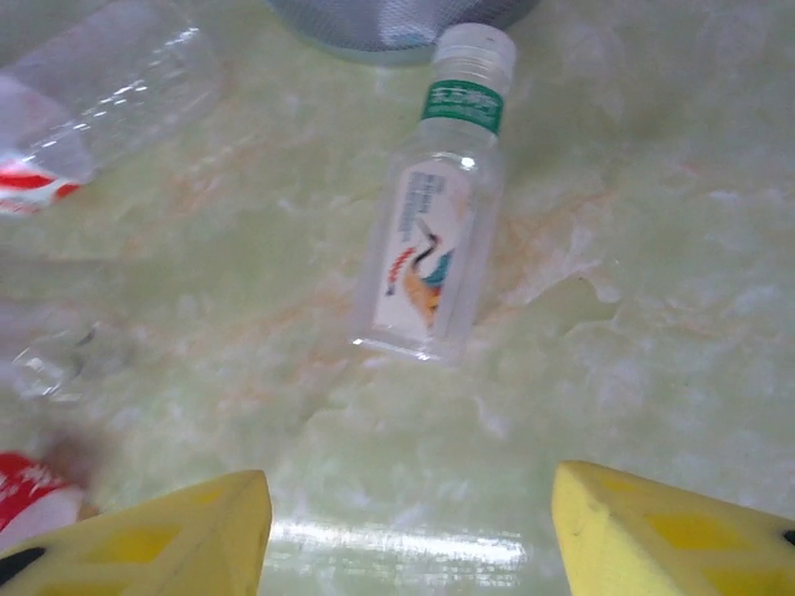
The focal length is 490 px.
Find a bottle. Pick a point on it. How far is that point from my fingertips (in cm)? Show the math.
Where the fingertips would meet: at (410, 488), depth ≈ 9.3 cm
Bottle: at (415, 303), depth ≈ 21.6 cm
Forward = object depth - fingertip depth = 21.6 - 9.3 = 12.3 cm
Right of the fingertips ≈ 0.5 cm
Down from the fingertips ≈ -3.4 cm
Straight-line distance = √(forward² + right² + down²) = √(12.3² + 0.5² + (-3.4)²) = 12.8 cm
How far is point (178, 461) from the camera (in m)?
0.30
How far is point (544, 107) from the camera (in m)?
0.27
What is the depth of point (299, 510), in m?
0.28
